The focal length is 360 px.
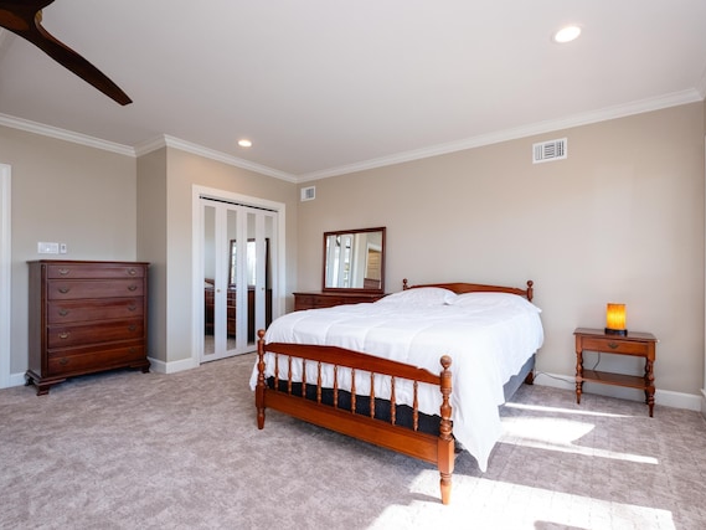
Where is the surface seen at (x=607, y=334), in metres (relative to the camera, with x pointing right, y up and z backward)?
(2.10, -0.57, -2.92)

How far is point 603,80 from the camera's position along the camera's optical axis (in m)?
2.73

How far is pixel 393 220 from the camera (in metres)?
4.65

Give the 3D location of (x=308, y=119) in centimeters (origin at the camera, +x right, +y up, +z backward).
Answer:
(-43, 143, -356)

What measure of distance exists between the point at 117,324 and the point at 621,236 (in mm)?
5026

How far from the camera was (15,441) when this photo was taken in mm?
2468

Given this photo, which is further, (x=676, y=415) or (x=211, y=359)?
(x=211, y=359)

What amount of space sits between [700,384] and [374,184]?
12.6ft

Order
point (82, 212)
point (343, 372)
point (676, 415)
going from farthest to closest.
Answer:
point (82, 212), point (676, 415), point (343, 372)

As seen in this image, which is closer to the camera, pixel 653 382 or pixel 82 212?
pixel 653 382

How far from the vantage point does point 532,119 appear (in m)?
3.46

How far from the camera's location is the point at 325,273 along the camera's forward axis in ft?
17.4

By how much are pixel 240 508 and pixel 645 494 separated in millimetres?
2032

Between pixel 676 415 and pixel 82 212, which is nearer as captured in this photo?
pixel 676 415

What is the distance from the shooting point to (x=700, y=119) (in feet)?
9.44

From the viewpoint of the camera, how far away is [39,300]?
3.49 meters

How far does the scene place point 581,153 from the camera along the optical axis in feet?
11.0

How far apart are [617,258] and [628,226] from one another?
296 millimetres

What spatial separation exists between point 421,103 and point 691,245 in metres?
2.54

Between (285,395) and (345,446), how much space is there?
1.73ft

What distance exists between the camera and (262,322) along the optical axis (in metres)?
5.21

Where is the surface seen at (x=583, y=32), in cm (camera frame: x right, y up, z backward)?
(143, 144, -219)

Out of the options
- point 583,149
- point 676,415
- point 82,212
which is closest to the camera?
point 676,415
